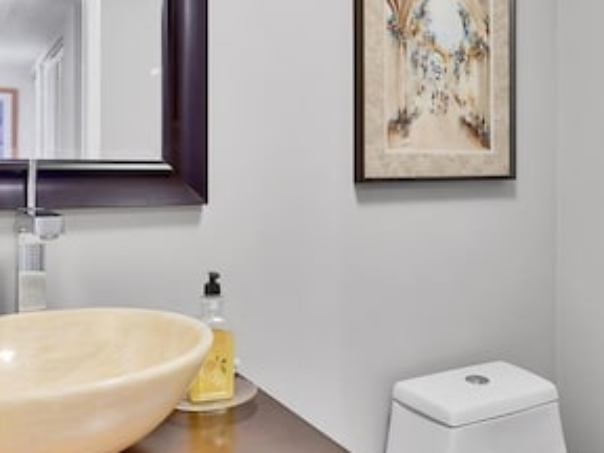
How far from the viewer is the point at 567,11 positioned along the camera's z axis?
5.86 feet

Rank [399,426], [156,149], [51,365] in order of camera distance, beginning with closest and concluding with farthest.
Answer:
1. [51,365]
2. [156,149]
3. [399,426]

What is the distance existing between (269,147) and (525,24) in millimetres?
888

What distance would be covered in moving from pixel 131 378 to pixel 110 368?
335 mm

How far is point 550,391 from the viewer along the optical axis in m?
1.57

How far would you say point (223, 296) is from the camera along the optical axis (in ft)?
4.40

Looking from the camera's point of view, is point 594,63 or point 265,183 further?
point 594,63

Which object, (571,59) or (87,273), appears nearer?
(87,273)

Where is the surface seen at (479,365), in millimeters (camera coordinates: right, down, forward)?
(462, 358, 1702)

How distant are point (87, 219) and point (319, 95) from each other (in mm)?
562

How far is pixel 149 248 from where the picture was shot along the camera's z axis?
1.27m

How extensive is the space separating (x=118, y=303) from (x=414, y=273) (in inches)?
28.5

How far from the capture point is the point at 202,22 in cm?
126

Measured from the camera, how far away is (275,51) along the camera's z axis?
1367 millimetres

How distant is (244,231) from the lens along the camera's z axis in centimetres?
136

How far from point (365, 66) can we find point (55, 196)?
0.73 meters

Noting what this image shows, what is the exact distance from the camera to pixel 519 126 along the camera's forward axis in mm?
1775

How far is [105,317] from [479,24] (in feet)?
3.88

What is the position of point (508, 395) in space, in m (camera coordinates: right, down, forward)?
(0.48, 0.38, 1.51)

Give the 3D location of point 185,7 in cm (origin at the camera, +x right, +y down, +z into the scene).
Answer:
(-22, -42, 124)

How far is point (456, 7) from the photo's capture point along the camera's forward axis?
5.28ft

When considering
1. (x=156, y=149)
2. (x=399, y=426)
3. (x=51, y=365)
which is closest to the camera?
(x=51, y=365)

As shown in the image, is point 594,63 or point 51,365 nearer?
point 51,365
